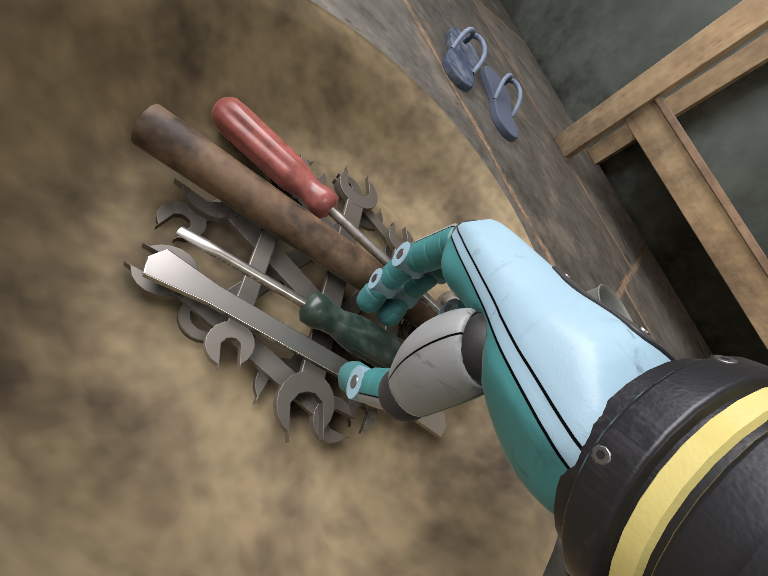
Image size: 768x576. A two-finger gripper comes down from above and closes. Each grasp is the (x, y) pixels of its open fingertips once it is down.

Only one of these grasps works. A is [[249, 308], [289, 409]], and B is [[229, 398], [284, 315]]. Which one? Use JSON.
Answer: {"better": "B", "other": "finger_hits_object"}

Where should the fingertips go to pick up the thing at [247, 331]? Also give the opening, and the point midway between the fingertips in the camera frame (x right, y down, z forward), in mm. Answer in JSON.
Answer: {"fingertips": [[218, 399], [273, 309]], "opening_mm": 58, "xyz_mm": [-75, 34, 180]}

